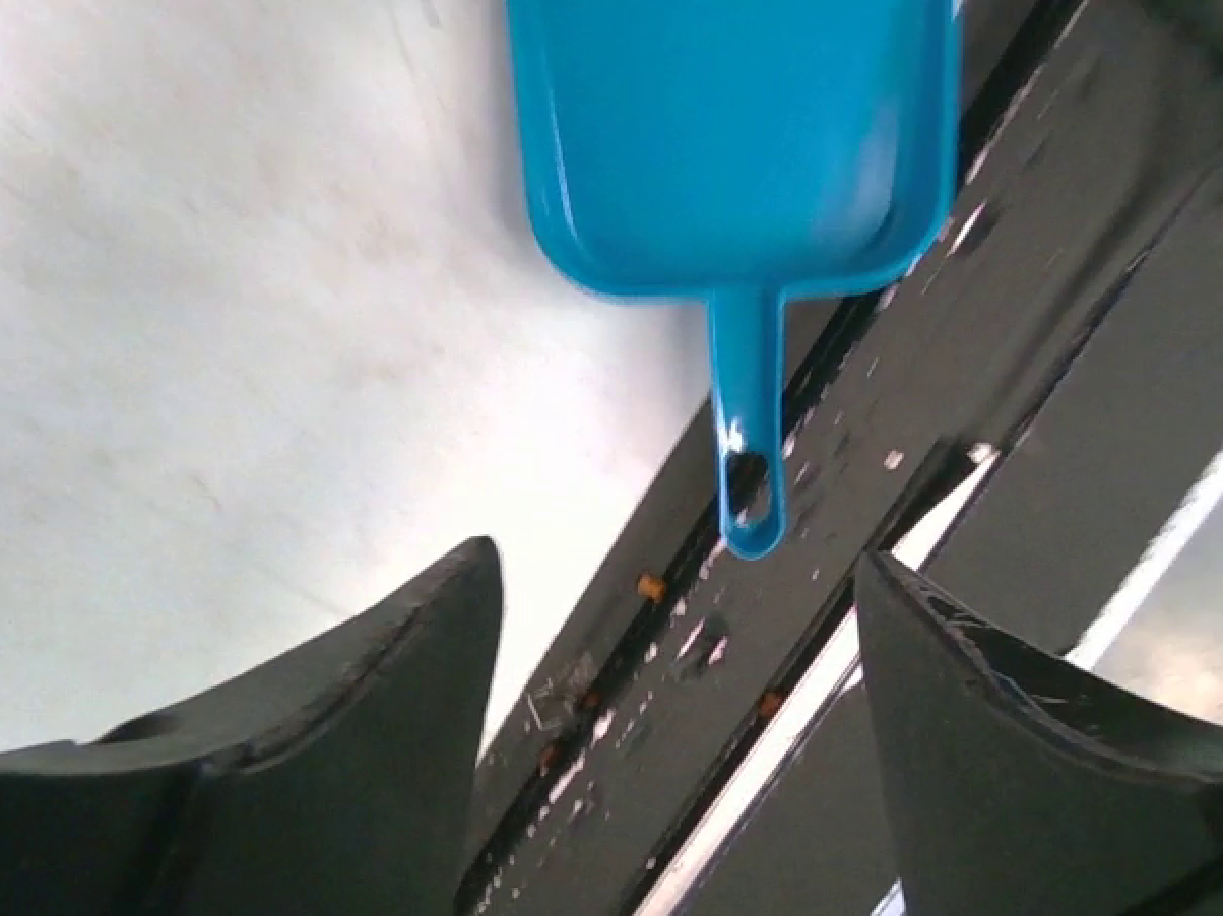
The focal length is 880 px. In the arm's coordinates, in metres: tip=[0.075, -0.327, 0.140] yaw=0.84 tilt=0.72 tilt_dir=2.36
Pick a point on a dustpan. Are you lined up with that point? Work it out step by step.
Dustpan: pixel (734, 118)
Spot straight below the gripper: (659, 458)
Offset right in the picture ≈ 0.023 m
Offset up in the picture ≈ 0.101 m
Picture right, in the arm's axes = (cos(yaw), sin(yaw)) = (cos(0.84), sin(0.84)) = (0.667, 0.745)
Picture up, in the arm's axes = (-sin(yaw), cos(yaw)) = (-0.745, 0.667)
Move = offset right · picture right + offset up · picture up = 0.023 · (0.667, 0.745) + 0.101 · (-0.745, 0.667) = (-0.060, 0.085) m
Target = tip + move = (0.075, -0.327) + (-0.060, 0.085) = (0.015, -0.242) m
Distance to move = √((-0.060)² + 0.085²) = 0.104 m
Lined up (within 0.02 m)? 0.104 ≥ 0.02, so no
